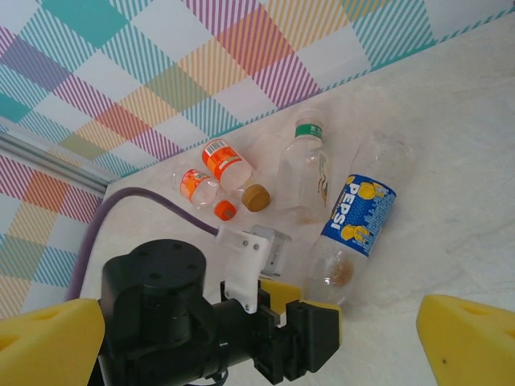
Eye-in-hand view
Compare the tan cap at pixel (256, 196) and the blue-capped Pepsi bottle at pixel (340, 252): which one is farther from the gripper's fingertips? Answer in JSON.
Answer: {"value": "tan cap"}
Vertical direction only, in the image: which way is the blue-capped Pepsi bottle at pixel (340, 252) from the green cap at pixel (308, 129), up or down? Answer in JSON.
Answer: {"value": "down"}
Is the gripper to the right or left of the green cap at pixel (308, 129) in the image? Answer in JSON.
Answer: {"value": "left"}
